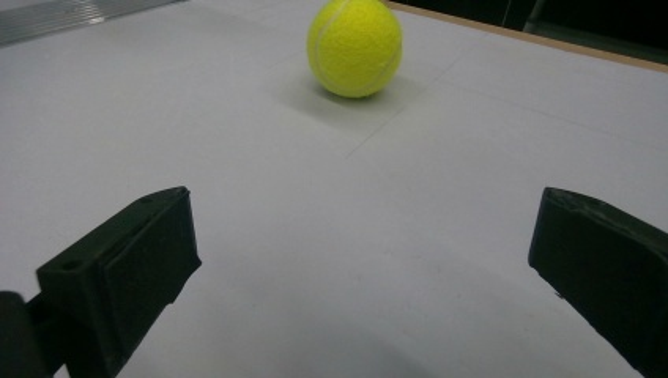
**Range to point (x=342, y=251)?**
About 15 cm

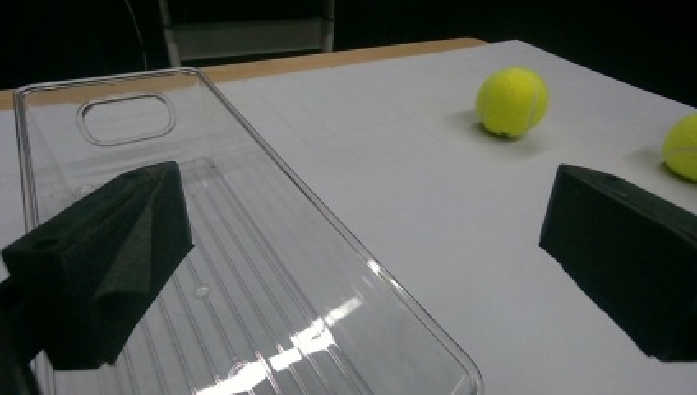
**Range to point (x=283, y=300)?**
About 20 cm

